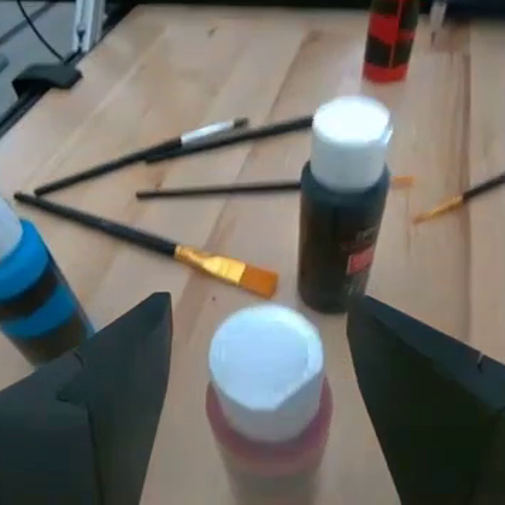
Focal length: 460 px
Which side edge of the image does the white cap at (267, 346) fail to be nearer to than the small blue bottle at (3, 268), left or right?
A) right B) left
B
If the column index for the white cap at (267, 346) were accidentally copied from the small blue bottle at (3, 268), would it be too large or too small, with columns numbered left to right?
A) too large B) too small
B
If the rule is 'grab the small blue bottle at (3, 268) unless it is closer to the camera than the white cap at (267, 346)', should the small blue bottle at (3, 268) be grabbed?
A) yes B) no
A
